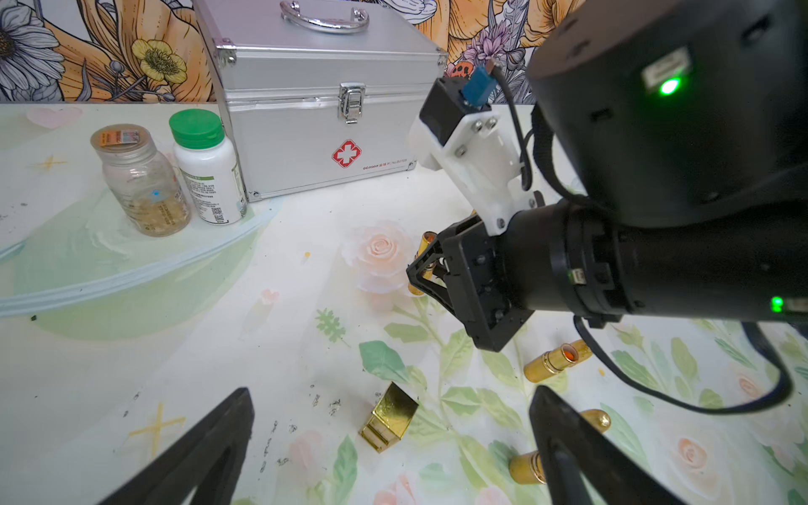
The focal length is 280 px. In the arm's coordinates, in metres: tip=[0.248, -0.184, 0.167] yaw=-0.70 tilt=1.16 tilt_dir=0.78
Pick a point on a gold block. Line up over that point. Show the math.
Gold block: at (385, 426)
Where the gripper would land: (353, 454)
Gap right in the image ≈ 0.013 m
Gap up in the image ≈ 0.008 m
Image right, in the arm's axes = (cos(yaw), sin(yaw)) = (cos(-0.70), sin(-0.70)) = (0.765, -0.644)
Image up, in the arm's axes = (-sin(yaw), cos(yaw)) = (0.644, 0.765)
Move = gap right × image right + gap up × image up = 0.013 × (0.765, -0.644) + 0.008 × (0.644, 0.765) = (0.015, -0.002) m
Goal = tip + move = (0.248, -0.184) + (0.015, -0.002) = (0.263, -0.186) m
Distance to move = √(0.015² + (-0.002)²) = 0.015 m
Lined up before moving (within 0.02 m)? 0.015 < 0.02, so yes
